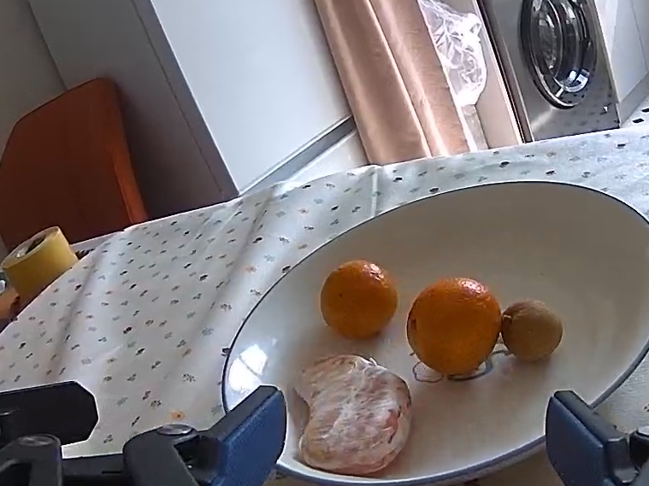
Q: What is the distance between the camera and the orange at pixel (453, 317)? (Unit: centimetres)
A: About 26.3 cm
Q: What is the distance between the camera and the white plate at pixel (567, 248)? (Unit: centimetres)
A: About 31.5 cm
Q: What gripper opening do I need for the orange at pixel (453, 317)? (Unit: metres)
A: About 0.038 m
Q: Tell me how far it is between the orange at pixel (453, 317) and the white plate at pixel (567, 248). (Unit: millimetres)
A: About 84 mm
